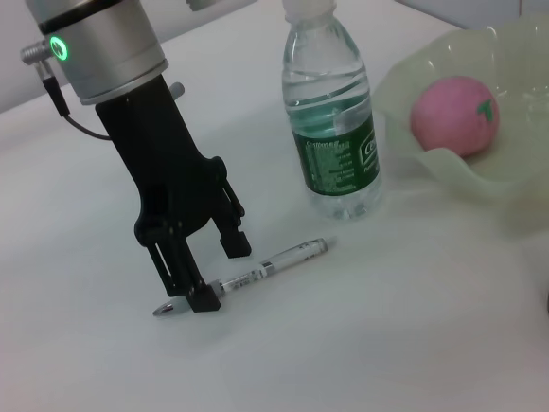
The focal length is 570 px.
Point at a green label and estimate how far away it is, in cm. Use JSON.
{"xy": [339, 163], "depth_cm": 41.6}
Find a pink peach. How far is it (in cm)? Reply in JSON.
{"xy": [454, 116], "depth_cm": 43.9}
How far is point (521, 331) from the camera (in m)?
0.346
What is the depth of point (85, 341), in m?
0.433
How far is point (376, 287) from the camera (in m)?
0.399
